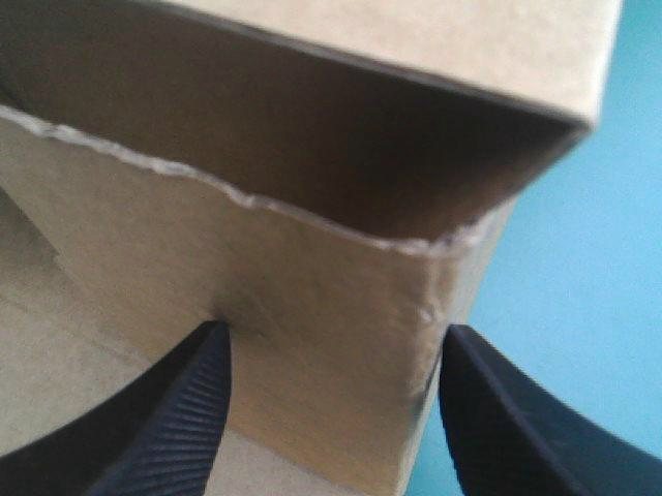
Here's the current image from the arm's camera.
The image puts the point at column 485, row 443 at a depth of 0.092 m.
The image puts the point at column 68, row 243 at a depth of 0.140 m.
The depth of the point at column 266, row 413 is 0.184 m.
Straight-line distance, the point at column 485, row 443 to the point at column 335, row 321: 0.034 m.
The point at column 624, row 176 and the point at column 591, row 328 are 0.092 m apart.
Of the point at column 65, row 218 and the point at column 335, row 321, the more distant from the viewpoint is the point at column 65, row 218.
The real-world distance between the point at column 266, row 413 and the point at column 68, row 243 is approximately 0.090 m.
